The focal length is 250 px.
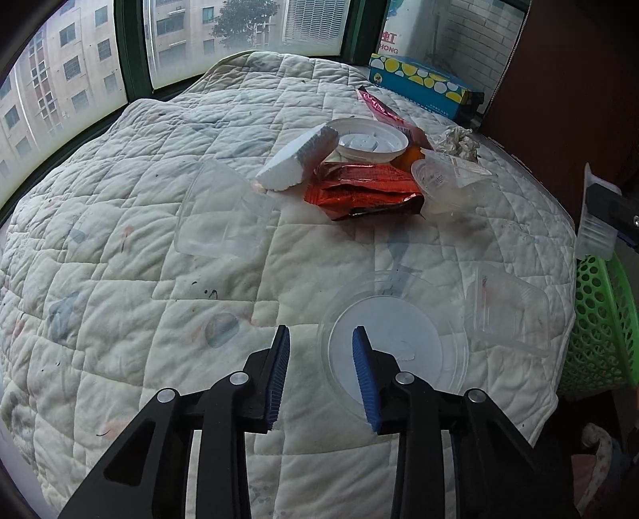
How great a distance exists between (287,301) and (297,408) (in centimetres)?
6.6

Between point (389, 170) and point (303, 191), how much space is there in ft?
0.250

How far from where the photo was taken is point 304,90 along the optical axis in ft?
1.132

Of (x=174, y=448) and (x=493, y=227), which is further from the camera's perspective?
(x=493, y=227)

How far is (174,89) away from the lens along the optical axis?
0.338 metres

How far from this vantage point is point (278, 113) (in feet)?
0.929

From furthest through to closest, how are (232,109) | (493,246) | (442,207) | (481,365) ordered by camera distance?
(232,109) > (493,246) > (442,207) > (481,365)

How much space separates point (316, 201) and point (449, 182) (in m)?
0.102

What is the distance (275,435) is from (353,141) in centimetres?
27.9

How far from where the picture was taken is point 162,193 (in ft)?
0.624

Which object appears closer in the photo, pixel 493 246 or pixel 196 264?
pixel 196 264

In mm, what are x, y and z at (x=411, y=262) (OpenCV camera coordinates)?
(70, -7, 178)

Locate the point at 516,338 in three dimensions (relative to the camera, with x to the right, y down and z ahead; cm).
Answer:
(16.7, 5.6, 15.2)

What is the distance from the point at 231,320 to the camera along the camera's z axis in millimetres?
142

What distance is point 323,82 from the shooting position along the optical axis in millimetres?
376

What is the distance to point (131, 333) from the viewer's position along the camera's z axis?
0.125 m

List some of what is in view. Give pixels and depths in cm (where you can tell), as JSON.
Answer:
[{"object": "green basket", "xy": [603, 323]}, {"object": "pudding cup", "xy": [443, 184], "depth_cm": 16.3}, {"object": "white lid", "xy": [372, 140], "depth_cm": 24.7}, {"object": "clear tub", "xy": [220, 216]}, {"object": "clear round lid", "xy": [399, 343]}, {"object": "red wrapper", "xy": [364, 192], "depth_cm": 17.3}]

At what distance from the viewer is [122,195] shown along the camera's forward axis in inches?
7.31
